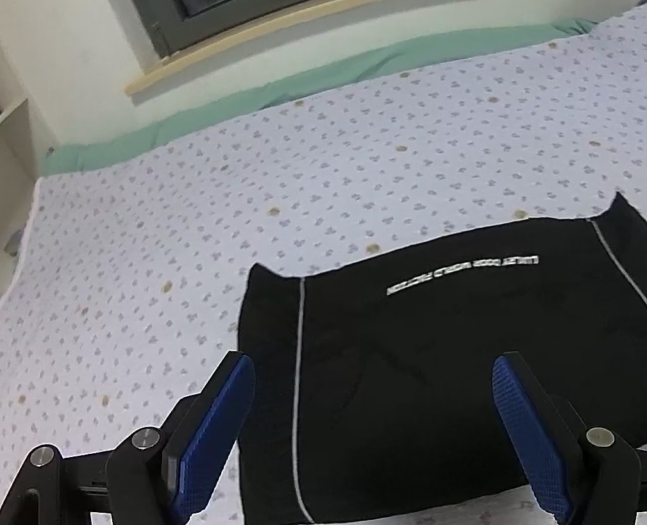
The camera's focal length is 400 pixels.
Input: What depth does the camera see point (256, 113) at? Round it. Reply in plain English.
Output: 80 centimetres from the camera.
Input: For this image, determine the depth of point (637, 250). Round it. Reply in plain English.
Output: Somewhere near 34 centimetres.
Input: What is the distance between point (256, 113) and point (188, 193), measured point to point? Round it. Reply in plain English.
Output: approx 22 centimetres
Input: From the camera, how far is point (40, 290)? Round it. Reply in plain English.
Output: I'd say 72 centimetres.
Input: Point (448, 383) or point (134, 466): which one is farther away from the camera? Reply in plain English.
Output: Looks like point (448, 383).
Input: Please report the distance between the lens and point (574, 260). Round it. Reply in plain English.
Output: Roughly 36 centimetres.
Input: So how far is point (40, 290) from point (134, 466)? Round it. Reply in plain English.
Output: About 88 centimetres, straight-line.
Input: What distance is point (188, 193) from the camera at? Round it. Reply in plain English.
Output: Maybe 76 centimetres.
